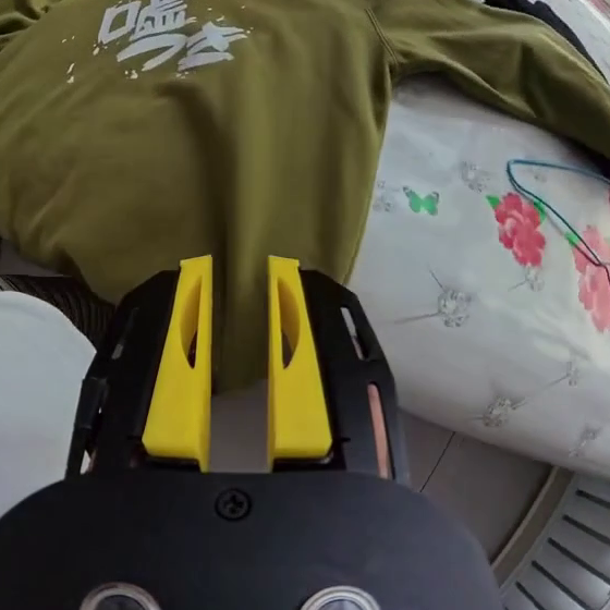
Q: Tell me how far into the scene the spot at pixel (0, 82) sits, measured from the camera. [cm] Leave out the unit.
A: 21.5
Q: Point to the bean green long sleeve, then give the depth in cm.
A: (187, 126), 24.1 cm
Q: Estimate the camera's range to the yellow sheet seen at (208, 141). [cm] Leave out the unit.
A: no yellow sheet visible
